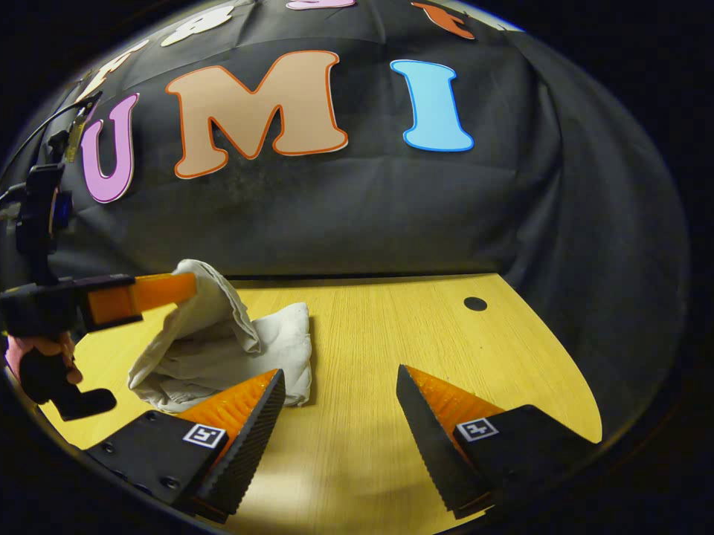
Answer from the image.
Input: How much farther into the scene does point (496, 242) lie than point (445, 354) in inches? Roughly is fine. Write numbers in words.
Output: Seven inches
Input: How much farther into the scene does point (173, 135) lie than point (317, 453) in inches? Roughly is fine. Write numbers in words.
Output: Four inches
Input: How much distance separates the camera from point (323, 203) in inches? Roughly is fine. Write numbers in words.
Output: Eighteen inches
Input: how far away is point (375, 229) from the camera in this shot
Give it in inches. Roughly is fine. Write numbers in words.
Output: Twenty inches
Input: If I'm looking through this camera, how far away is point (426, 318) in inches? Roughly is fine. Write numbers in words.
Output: Seventeen inches
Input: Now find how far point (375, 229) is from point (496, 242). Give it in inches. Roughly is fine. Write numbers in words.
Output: Thirteen inches
